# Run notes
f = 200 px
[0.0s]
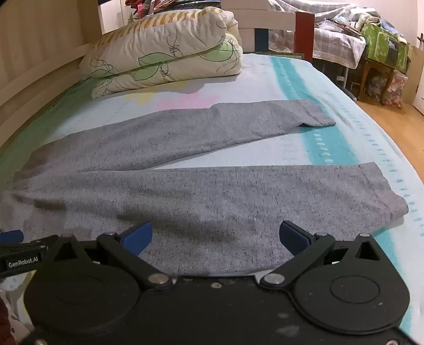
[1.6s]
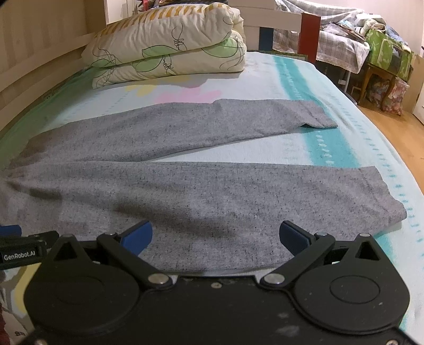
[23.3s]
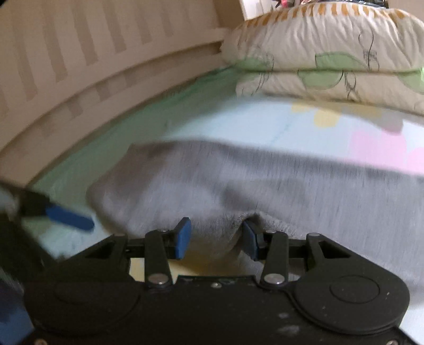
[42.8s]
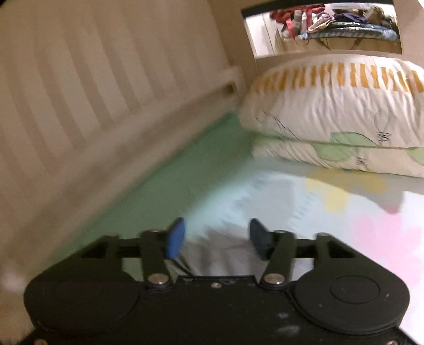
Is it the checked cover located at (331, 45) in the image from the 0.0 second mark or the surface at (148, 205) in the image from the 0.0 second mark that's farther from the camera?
the checked cover located at (331, 45) in the image from the 0.0 second mark

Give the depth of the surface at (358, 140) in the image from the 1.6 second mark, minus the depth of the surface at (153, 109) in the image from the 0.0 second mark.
-0.094 m

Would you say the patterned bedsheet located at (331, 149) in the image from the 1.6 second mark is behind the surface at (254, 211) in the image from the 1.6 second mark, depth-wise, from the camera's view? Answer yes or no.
yes

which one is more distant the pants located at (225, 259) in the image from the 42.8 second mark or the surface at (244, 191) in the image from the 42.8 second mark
the surface at (244, 191) in the image from the 42.8 second mark

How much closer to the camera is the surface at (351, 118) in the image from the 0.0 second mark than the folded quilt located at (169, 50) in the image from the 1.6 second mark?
0.119 m

